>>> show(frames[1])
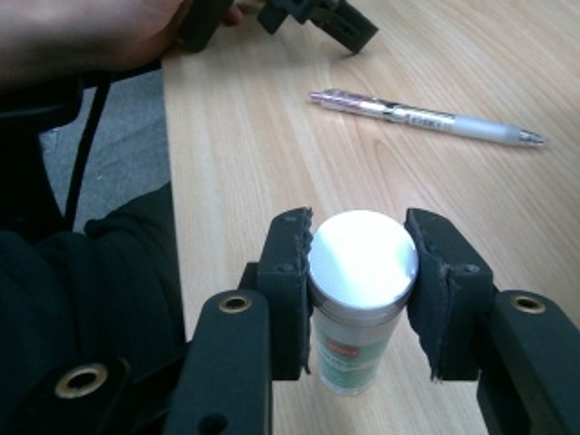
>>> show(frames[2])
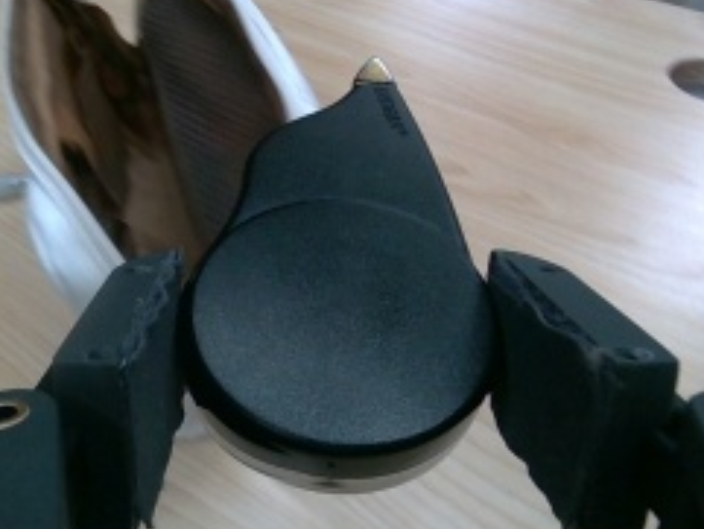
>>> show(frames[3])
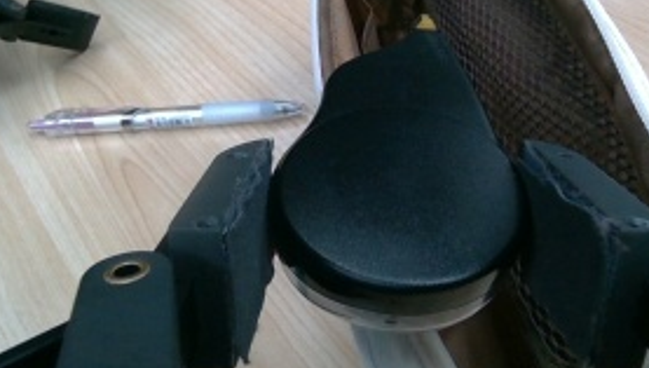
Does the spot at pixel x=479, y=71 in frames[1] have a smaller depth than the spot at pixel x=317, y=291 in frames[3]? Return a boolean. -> false
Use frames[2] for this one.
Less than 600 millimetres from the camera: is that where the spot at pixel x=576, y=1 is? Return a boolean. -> true
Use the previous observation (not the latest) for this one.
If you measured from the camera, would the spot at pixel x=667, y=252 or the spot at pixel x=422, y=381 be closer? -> the spot at pixel x=422, y=381
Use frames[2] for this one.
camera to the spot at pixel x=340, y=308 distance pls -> 90 millimetres
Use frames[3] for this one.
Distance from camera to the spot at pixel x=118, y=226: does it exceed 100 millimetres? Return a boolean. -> true
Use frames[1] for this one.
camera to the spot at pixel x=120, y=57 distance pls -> 297 millimetres
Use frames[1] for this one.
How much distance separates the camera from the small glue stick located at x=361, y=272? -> 84 millimetres
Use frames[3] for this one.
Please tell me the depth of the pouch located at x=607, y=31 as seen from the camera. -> 131 millimetres
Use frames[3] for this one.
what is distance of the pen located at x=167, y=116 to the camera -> 268 millimetres
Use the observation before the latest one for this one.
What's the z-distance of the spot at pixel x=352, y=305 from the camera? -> 90 millimetres
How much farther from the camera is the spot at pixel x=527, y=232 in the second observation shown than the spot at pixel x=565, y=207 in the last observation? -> 230 millimetres
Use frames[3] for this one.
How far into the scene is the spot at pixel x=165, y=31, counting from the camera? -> 315 millimetres
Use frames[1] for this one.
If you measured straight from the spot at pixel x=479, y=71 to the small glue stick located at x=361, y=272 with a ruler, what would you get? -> 244 millimetres
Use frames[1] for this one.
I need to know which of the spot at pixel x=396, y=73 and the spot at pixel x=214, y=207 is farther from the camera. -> the spot at pixel x=396, y=73
